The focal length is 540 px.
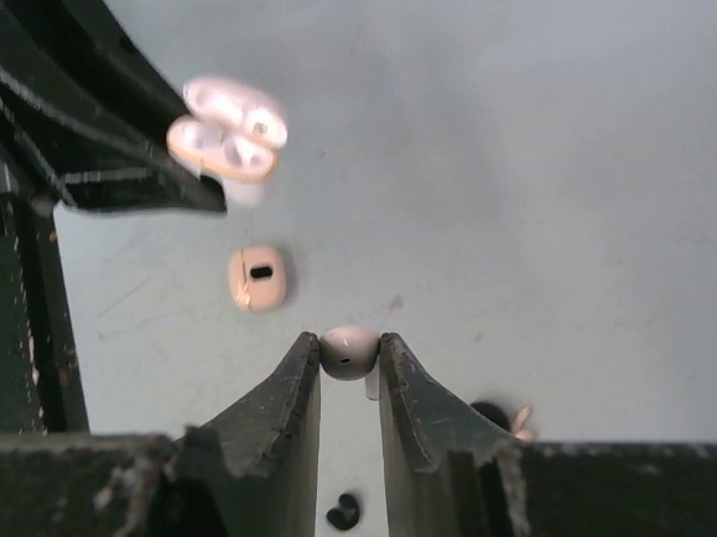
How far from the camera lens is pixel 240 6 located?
21.00 inches

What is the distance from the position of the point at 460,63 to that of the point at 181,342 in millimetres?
355

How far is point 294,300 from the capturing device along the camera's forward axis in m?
0.444

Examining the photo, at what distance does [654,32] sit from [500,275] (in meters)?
0.284

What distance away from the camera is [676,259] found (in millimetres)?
440

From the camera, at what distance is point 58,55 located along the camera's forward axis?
24.1cm

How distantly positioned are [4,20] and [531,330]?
385 mm

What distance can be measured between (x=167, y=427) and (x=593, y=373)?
0.339 metres

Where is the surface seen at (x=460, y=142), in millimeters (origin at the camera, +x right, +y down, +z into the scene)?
(91, -112, 480)

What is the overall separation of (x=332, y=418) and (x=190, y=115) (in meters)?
0.258

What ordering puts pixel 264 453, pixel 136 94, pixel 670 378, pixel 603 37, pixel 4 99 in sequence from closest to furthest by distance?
1. pixel 264 453
2. pixel 4 99
3. pixel 136 94
4. pixel 670 378
5. pixel 603 37

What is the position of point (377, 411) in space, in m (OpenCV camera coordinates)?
(0.015, 0.112, 0.416)

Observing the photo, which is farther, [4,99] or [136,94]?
[136,94]

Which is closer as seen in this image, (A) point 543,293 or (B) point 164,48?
(A) point 543,293

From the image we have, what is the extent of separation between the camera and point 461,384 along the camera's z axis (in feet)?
1.375

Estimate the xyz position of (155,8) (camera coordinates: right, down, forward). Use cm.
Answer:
(-20.5, -26.3, 53.8)

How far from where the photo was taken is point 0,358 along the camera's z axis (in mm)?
439

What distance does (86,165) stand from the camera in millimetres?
247

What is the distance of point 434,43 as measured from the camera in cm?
51.1

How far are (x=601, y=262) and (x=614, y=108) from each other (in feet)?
0.486

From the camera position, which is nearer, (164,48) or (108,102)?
(108,102)

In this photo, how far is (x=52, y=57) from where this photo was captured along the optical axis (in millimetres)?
239

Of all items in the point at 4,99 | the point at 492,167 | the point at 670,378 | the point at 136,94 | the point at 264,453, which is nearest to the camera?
the point at 264,453
